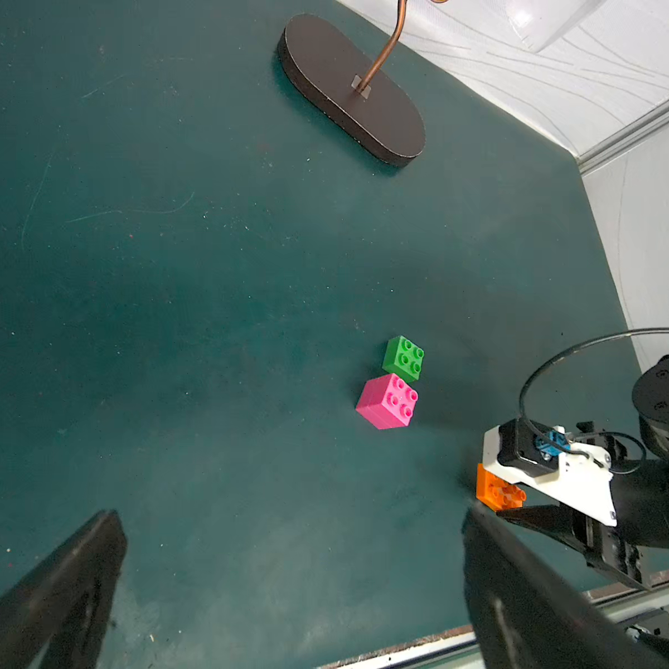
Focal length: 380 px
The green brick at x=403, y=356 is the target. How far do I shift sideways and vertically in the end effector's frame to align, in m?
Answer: Right by 0.102 meters; down by 0.100 meters.
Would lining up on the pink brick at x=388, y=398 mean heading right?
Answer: Yes.
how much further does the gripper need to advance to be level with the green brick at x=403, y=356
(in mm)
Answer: 244 millimeters.
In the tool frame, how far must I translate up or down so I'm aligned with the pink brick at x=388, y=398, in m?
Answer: Down by 0.106 meters.
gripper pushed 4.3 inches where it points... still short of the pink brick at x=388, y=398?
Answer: Yes.
